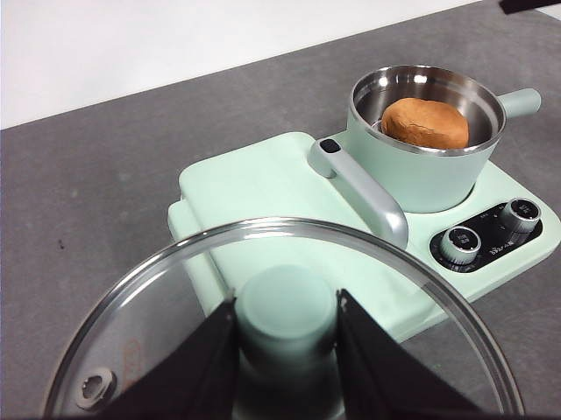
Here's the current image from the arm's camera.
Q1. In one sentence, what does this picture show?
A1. A clear lid with a green knob is seen close to the camera in front of a pale green stove and a pot with a brown item inside.

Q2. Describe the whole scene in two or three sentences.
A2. A pale green toy-like stove with two knobs sits on a dark grey surface, with a matching pot on its right side holding a brown, rounded item. In the foreground, a clear round lid with a pale green knob is close to the camera, with dark gripper fingers at the knob. A plain white area is visible at the upper left.

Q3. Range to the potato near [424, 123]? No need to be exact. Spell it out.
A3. Forty-one centimetres.

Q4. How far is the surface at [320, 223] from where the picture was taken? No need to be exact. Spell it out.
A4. Twenty centimetres.

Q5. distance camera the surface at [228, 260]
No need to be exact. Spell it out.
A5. Twenty centimetres.

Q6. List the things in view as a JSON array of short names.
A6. ["clear lid with green knob", "pale green stove", "pot with handles", "brown rounded item", "two control knobs", "dark gripper fingers", "dark grey surface"]

